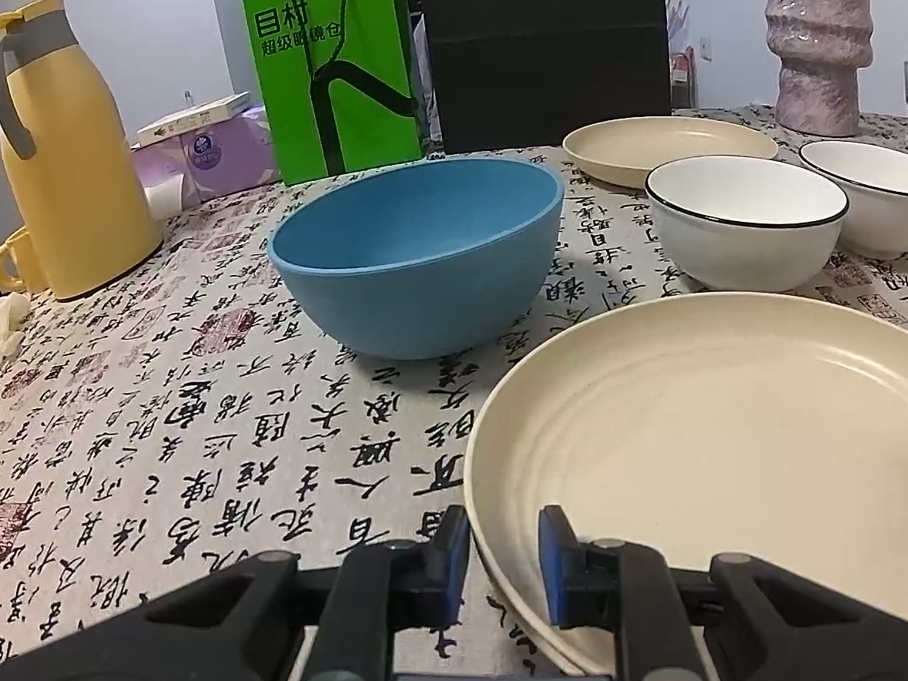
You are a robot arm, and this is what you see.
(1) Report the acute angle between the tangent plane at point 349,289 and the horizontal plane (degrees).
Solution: About 76 deg
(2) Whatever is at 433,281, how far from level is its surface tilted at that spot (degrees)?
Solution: About 74 deg
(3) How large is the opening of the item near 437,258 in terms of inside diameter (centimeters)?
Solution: About 14.9 cm
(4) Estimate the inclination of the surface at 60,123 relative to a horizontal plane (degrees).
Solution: About 85 deg
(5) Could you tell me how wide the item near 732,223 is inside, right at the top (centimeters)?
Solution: About 11.2 cm
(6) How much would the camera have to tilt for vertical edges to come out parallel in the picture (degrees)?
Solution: About 33 deg
